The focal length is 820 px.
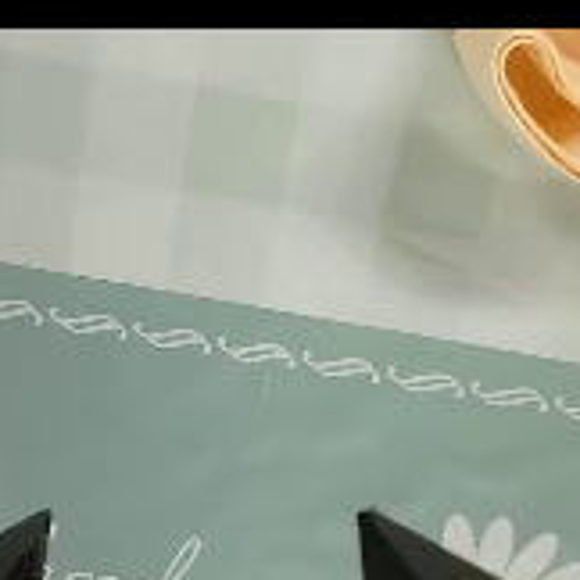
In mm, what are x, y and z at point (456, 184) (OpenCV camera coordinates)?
(64, -41, 336)

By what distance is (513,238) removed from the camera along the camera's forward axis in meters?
0.34

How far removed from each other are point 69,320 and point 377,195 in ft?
0.44

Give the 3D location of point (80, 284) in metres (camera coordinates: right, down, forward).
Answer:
(-0.086, -0.003, 0.333)

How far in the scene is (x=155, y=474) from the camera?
350 mm

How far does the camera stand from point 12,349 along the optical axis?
33.6 cm

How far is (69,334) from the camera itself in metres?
0.34

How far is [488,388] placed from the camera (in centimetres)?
35.1

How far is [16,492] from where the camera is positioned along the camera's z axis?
0.35m

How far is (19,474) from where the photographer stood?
13.64 inches

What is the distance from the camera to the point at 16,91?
31.7cm

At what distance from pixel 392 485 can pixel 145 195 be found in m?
0.16

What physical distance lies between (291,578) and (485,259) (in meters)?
0.16

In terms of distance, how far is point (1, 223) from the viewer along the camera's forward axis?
32.7 centimetres

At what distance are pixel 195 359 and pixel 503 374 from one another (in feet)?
0.42

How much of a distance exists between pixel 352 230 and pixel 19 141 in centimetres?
13.6

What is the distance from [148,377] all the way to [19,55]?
136mm

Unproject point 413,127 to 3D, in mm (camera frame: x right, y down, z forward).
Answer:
(47, -62, 331)
